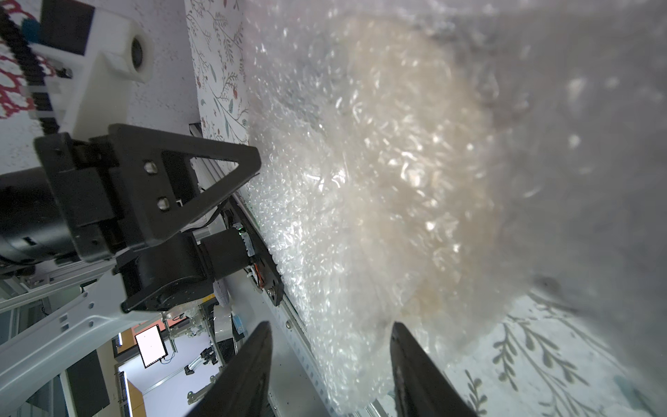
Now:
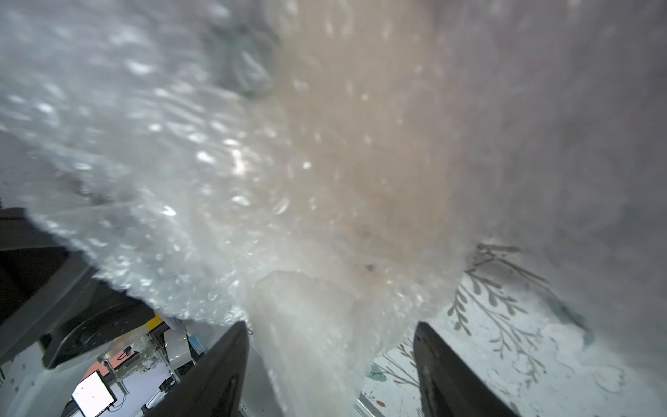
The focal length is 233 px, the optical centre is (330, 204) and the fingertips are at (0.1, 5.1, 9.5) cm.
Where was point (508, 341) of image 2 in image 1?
[562, 409]
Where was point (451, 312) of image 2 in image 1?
[496, 360]
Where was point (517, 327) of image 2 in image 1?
[574, 397]
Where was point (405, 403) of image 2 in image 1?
out of view
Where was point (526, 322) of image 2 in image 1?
[587, 394]
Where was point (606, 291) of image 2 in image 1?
out of view
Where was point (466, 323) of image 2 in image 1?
[513, 376]
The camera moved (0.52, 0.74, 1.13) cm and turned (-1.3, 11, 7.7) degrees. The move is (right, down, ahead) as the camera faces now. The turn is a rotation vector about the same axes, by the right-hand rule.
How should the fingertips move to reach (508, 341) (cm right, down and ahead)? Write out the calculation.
In image 1: (562, 409)
Lens distortion: small
With the camera's turn undone = (562, 409) rotated by (1.3, -11, -7.7) degrees = (503, 345)
Parallax in x = 503 - 508 = -5 px, too small to triangulate
Depth by eye ≈ 10.9 cm
Right of the camera ≈ 8.3 cm
Down from the camera ≈ 6.0 cm
Offset = (right, down, depth) - fingertips = (8.3, 6.0, 10.9) - (0.1, 5.1, 9.5) = (8.2, 0.9, 1.4) cm
Between the fingers? no
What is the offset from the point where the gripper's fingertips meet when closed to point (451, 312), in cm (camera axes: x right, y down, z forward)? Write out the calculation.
In image 1: (496, 360)
Lens distortion: small
With the camera's turn undone = (496, 360) rotated by (1.3, -11, -7.7) degrees = (450, 318)
Parallax in y = 318 - 312 = 6 px, too small to triangulate
Depth by eye ≈ 12.1 cm
Right of the camera ≈ 6.2 cm
Down from the camera ≈ 5.2 cm
Offset = (right, down, depth) - fingertips = (6.2, 5.2, 12.1) - (0.1, 5.1, 9.5) = (6.1, 0.1, 2.6) cm
Between the fingers? no
